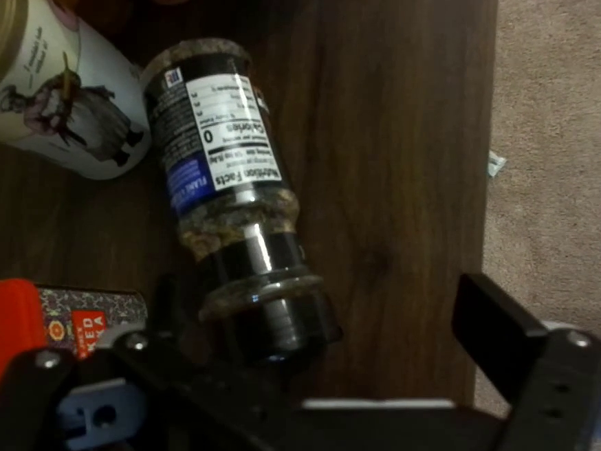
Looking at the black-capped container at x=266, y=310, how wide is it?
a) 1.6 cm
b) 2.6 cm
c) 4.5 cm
c

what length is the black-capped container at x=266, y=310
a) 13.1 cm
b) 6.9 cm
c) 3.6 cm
a

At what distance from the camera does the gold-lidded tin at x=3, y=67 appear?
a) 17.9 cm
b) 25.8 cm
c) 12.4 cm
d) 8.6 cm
a

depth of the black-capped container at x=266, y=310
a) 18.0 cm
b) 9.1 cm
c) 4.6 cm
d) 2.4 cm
a

